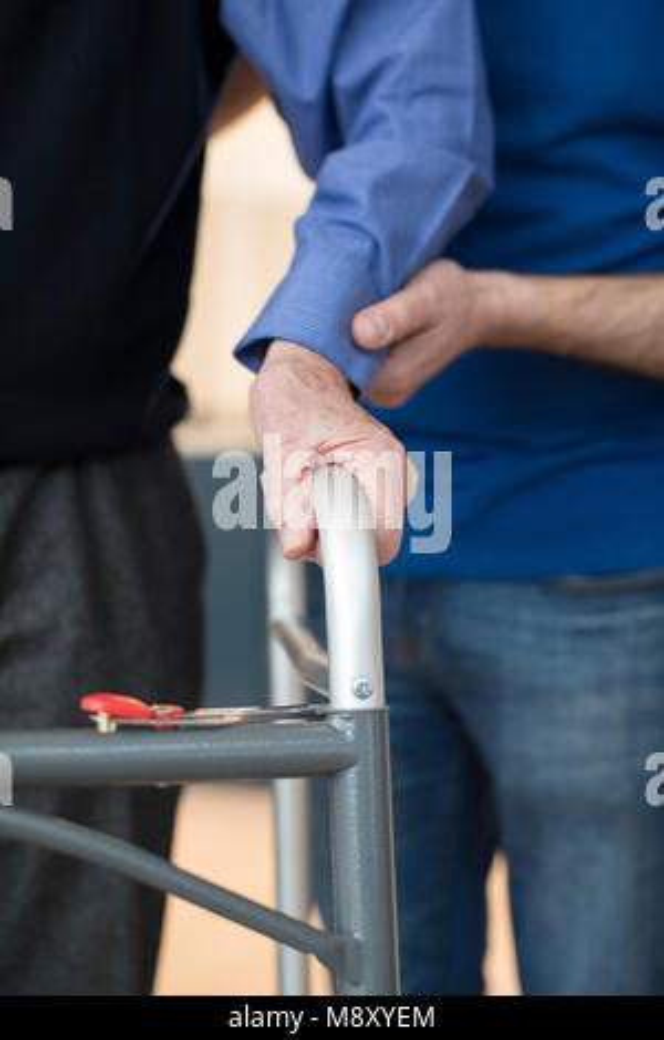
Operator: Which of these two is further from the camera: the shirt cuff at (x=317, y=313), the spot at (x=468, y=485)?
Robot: The spot at (x=468, y=485), I'd say.
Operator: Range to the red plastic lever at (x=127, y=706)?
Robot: Maybe 114.9 centimetres.
